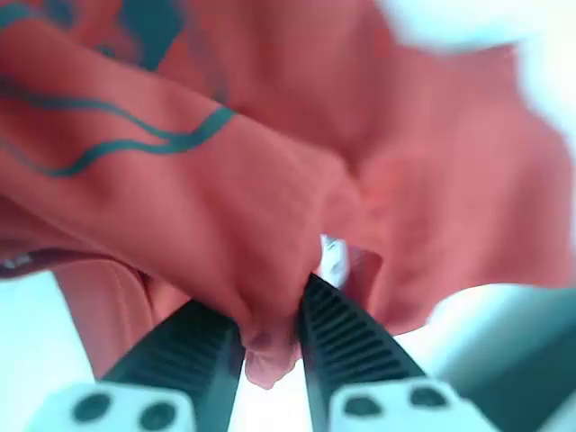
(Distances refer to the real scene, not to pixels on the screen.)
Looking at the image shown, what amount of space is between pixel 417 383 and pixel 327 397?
0.017m

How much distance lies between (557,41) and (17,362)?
0.253 meters

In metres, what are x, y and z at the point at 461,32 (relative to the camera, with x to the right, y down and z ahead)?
(0.062, -0.069, 0.154)

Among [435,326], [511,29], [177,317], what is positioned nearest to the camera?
[177,317]

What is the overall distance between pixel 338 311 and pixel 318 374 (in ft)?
0.082

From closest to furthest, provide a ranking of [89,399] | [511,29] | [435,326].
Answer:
[89,399] < [511,29] < [435,326]

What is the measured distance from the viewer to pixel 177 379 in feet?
0.271

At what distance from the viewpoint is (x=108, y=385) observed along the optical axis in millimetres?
75

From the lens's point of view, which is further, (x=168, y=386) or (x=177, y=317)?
(x=177, y=317)

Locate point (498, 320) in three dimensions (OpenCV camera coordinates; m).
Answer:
(0.094, 0.049, 0.191)

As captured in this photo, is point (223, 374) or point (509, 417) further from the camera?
point (509, 417)

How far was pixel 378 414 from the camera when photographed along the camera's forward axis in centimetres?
7.2

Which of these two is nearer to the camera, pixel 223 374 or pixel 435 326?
pixel 223 374

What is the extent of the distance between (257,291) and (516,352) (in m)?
0.140

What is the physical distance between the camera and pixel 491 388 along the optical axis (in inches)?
7.21

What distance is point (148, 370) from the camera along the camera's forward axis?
0.275 feet

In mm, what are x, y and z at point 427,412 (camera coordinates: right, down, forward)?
(23, 34, 70)

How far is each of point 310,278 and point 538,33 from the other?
131mm

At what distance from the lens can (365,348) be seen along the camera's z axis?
0.093 m

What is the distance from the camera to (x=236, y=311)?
11.4 centimetres

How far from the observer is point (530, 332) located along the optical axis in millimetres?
193

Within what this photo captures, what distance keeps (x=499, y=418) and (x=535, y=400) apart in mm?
17

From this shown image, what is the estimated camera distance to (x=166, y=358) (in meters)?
0.088
